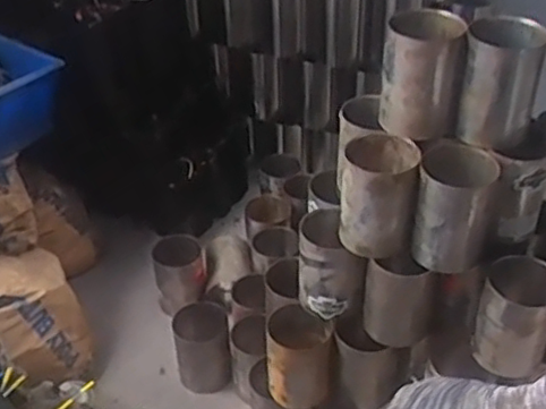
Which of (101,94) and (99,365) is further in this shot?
(101,94)

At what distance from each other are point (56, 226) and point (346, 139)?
725 mm

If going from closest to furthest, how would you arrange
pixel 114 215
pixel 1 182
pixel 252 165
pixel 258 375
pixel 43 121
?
pixel 258 375 < pixel 1 182 < pixel 43 121 < pixel 114 215 < pixel 252 165

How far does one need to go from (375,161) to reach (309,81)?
0.667 m

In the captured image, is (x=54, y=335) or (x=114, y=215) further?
(x=114, y=215)

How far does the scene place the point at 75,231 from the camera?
143.0cm

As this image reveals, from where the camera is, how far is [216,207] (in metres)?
1.552

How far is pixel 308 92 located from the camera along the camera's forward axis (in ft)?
5.072

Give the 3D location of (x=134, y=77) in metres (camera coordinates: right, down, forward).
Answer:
(-0.265, -0.243, 1.384)

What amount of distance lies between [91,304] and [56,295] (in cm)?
18.8

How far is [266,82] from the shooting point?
157.6 cm

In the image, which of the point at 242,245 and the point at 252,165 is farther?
the point at 252,165

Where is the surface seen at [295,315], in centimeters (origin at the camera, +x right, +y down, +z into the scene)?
(3.1, 15.6, 99.6)

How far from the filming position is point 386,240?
887 mm

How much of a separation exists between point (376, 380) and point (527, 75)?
458 millimetres

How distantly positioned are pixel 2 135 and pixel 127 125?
0.876 feet

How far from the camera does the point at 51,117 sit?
136.0 cm

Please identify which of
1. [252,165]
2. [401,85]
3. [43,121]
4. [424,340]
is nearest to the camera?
[401,85]

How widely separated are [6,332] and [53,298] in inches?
3.92

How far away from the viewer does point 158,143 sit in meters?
1.438

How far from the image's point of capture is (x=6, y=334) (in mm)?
1102

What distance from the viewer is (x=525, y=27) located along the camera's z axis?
0.818 m

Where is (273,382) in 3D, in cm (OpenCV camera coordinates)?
(0.1, 25.7, 102.1)
